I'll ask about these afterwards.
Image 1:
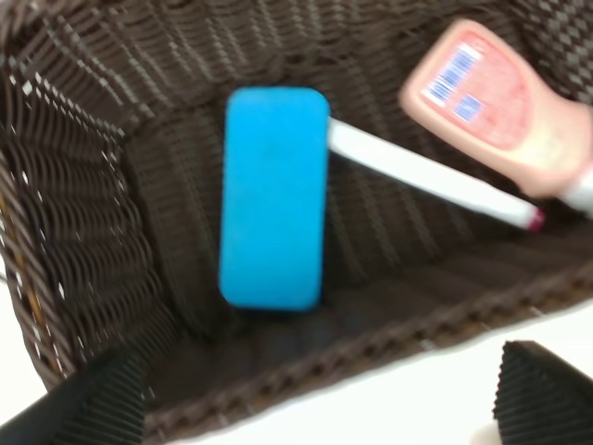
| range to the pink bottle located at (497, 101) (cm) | 28.2 |
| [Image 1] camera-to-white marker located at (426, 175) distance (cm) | 29.5 |
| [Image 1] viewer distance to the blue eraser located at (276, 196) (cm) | 28.1 |
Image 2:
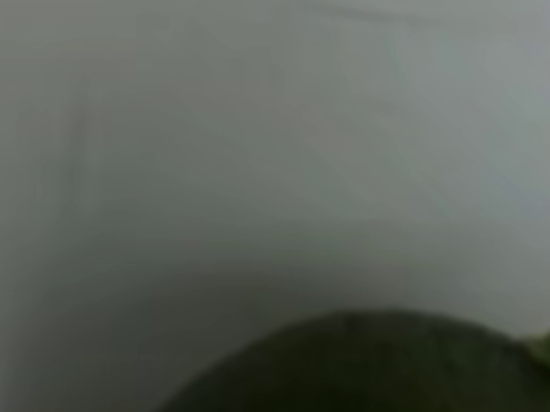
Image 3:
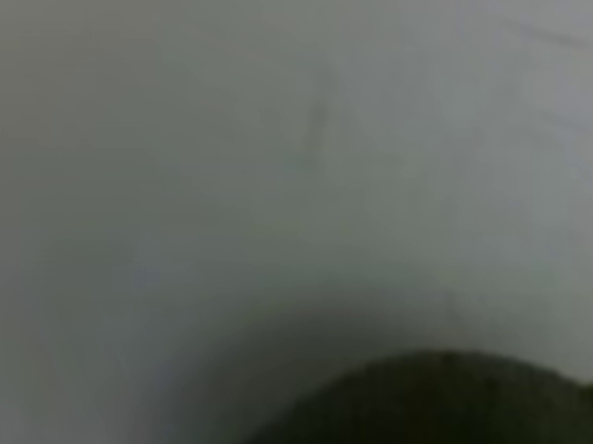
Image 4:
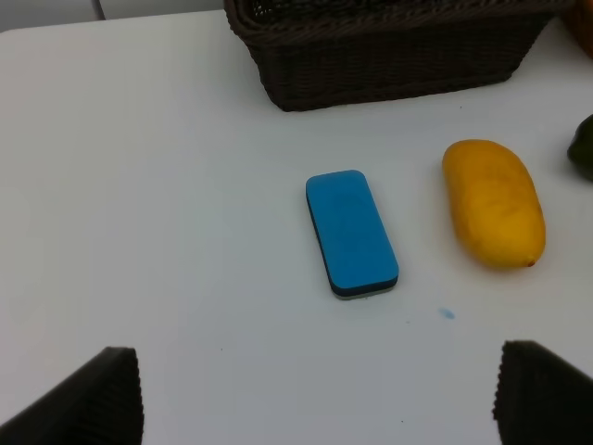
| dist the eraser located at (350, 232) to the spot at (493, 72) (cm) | 22.0 |
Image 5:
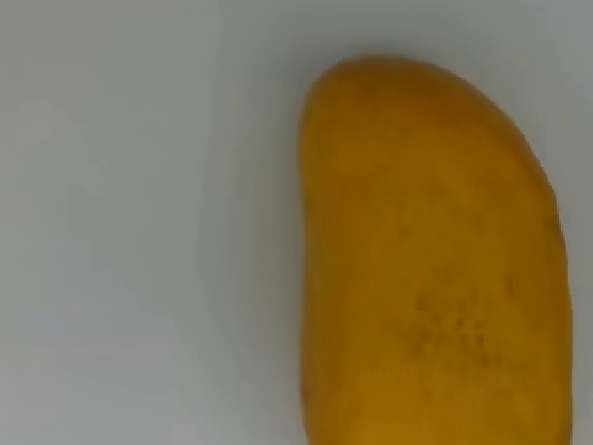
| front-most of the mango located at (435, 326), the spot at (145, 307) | mango located at (435, 326) |
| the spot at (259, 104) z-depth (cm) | 26.4 |
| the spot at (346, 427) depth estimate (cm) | 22.6 |
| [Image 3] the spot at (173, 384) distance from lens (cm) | 14.9 |
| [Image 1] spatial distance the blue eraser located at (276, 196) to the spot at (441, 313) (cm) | 10.1 |
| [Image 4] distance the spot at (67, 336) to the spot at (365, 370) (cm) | 20.7 |
